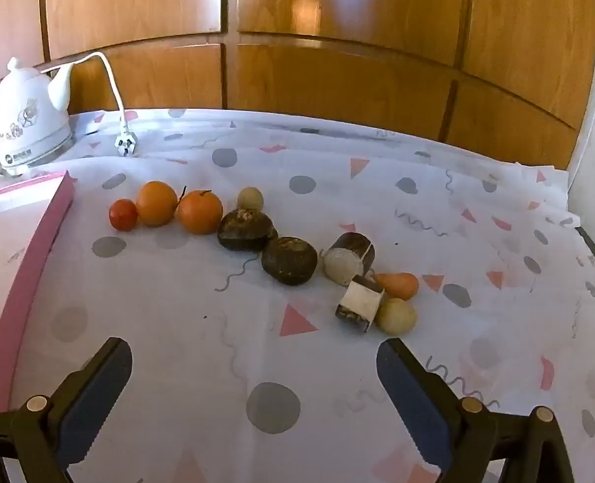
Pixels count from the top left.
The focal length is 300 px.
Which is more close to camera, the red tomato at (123, 215) or the small pale fruit at (250, 198)?
a. the small pale fruit b. the red tomato
b. the red tomato
In this image, which is closer: the pale round fruit at (396, 315) or the spot at pixel (258, 447)?
a. the spot at pixel (258, 447) b. the pale round fruit at (396, 315)
a. the spot at pixel (258, 447)
What's the depth to the spot at pixel (353, 341)?
a. 0.191 m b. 0.451 m c. 0.125 m d. 0.294 m
a. 0.191 m
